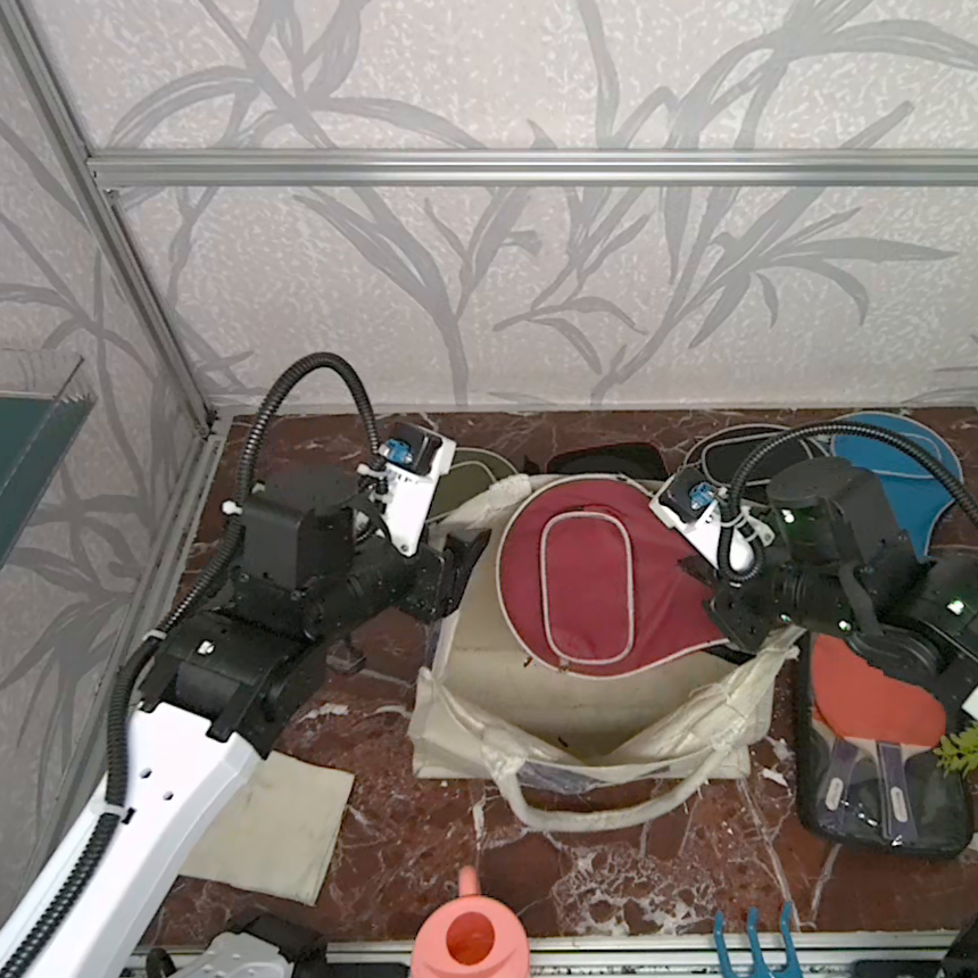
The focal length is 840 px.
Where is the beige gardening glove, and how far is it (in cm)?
(292, 810), 86.6 cm
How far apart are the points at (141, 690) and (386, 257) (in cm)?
72.4
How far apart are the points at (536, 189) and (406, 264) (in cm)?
20.0
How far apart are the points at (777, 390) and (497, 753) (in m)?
0.803
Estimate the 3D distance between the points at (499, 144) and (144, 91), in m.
0.386
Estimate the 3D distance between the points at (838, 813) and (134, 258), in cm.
103.4
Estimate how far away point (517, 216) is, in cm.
103.9
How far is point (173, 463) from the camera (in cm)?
121.3
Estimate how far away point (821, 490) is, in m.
0.528
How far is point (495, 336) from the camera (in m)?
1.179
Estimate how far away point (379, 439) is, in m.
0.588
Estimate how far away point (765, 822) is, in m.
0.860
